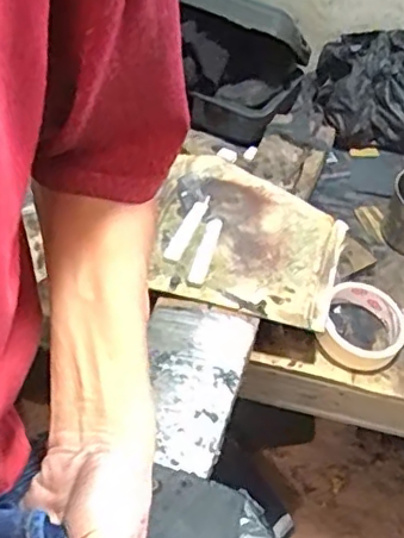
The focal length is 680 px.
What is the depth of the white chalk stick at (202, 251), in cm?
66.0
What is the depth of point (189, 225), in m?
0.68
